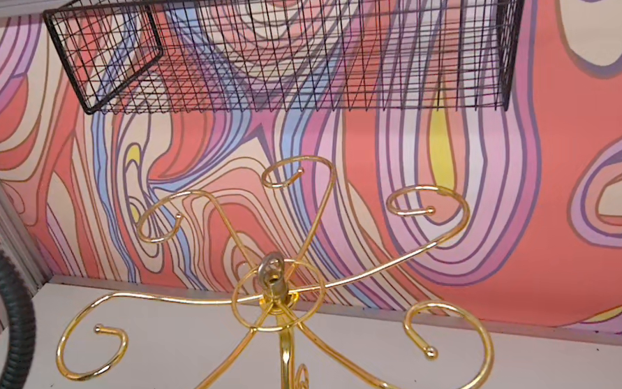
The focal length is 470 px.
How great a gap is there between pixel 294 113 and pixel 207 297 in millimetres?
353

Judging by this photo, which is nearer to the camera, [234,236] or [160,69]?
[160,69]

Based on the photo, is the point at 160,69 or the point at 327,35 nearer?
the point at 327,35

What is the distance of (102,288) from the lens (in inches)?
32.54

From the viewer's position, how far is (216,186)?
69.8 centimetres

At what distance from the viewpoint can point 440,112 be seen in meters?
0.562

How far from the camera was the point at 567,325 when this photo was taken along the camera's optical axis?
651 millimetres

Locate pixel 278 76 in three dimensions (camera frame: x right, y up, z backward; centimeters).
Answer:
(-4.4, 13.5, -58.9)

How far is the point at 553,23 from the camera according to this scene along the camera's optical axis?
485 millimetres

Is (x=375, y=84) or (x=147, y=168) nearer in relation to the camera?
(x=375, y=84)

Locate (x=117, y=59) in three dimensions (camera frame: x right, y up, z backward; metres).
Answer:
(-0.262, 0.168, -0.626)

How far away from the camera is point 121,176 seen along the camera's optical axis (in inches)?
28.76

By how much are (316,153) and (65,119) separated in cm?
38.9

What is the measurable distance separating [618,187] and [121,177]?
2.212 ft

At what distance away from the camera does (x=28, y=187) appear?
79.2cm

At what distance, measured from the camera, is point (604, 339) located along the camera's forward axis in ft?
2.038

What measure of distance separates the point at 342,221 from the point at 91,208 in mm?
434

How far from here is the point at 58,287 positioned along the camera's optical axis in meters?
0.846

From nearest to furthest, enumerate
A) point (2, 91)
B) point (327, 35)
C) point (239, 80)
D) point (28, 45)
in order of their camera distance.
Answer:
point (327, 35)
point (239, 80)
point (28, 45)
point (2, 91)

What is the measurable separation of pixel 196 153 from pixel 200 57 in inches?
5.32

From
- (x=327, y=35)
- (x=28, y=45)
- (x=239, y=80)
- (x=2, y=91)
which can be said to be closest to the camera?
(x=327, y=35)

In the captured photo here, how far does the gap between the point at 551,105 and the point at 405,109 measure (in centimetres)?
15.3

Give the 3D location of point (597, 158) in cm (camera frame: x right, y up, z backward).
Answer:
(31.5, 3.6, -53.9)
